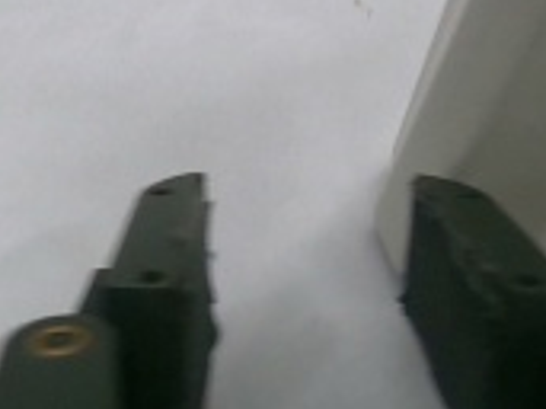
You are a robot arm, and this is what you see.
Operator: Estimate the camera's range to the surface at (266, 346).
Robot: Approx. 12.7 centimetres
Operator: If you stretched a string from the surface at (196, 113) straight to the surface at (241, 365), how long would it be?
Robot: Approx. 5.8 centimetres
Operator: Report the depth value at the surface at (241, 365).
Robot: Approx. 12.5 centimetres
